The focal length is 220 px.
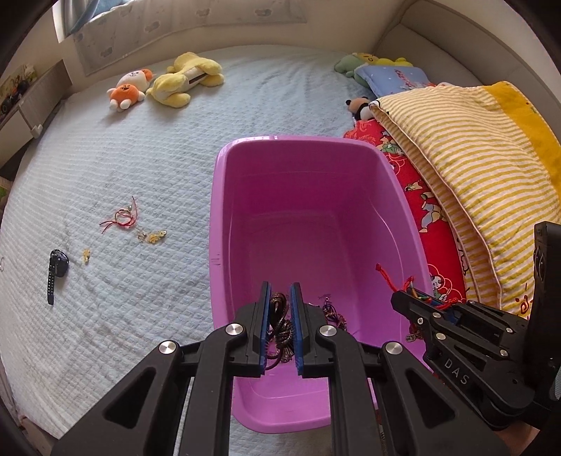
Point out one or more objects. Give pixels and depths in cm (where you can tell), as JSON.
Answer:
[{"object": "black watch", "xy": [56, 270]}, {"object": "red string bracelet", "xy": [121, 218]}, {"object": "dark cord necklace", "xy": [279, 323]}, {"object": "purple plastic tub", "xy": [224, 225], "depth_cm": 23.7}]

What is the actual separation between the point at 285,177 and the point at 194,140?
307 millimetres

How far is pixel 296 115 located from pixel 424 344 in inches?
24.86

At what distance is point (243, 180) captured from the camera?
324 mm

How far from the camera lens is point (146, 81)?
52.2 cm

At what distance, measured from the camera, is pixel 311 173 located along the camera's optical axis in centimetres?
34.5

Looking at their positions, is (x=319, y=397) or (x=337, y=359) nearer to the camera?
(x=337, y=359)

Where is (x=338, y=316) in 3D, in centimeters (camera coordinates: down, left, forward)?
(15.3, -10.9, 37.6)

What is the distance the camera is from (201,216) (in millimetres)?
415

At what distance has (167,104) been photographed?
20.45 inches

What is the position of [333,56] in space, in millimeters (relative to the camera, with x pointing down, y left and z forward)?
(-935, -274, 818)

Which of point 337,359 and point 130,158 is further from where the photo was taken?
point 130,158

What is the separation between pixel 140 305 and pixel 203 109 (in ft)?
1.805

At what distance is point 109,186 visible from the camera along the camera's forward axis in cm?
40.4

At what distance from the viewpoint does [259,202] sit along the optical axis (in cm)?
39.8

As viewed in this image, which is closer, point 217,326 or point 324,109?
point 217,326

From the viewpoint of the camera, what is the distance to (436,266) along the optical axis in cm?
23.2
